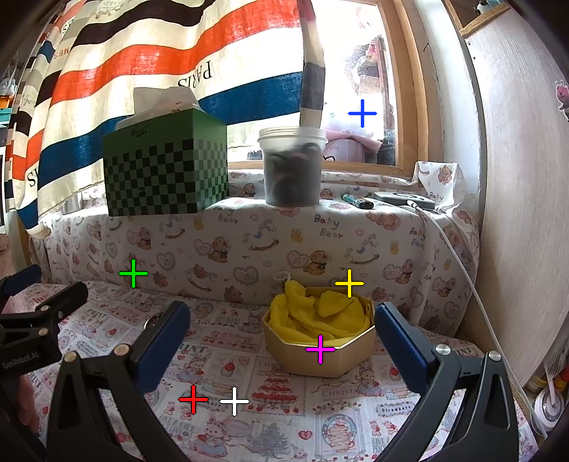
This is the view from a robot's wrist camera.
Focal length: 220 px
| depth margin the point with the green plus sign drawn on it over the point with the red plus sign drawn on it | 16.9cm |
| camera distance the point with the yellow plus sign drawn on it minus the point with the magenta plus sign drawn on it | 12.0cm |
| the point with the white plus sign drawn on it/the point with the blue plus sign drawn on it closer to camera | the point with the white plus sign drawn on it |
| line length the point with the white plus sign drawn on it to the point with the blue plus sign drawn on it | 53.3cm |
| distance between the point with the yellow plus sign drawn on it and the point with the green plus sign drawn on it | 35.4cm |
